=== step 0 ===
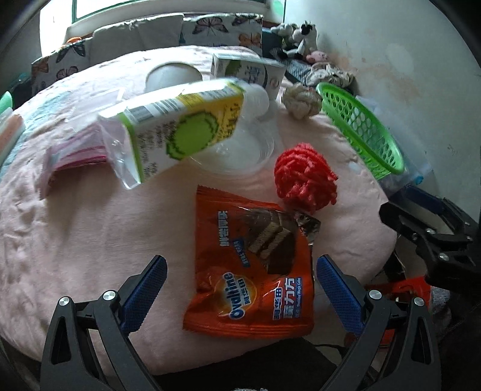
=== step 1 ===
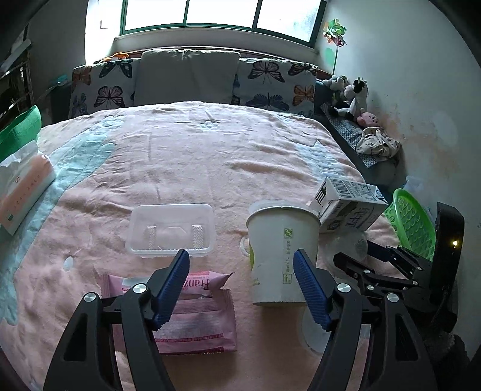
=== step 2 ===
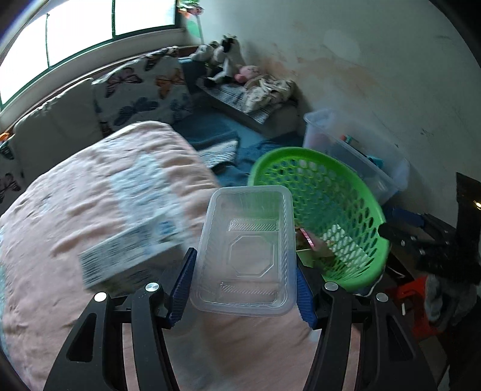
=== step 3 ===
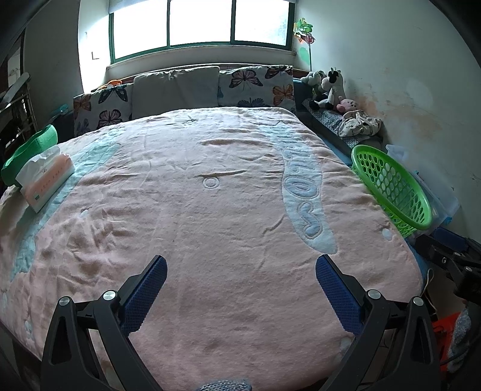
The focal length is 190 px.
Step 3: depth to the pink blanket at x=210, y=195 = 0.265 meters.
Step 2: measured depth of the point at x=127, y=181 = 0.276 meters.
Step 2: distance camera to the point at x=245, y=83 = 0.916 meters.
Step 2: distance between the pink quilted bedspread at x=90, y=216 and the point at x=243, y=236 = 0.255 meters.
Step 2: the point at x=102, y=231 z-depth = 0.213 meters.
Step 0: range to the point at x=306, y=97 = 0.217 meters.
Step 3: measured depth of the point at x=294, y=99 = 1.171 meters.
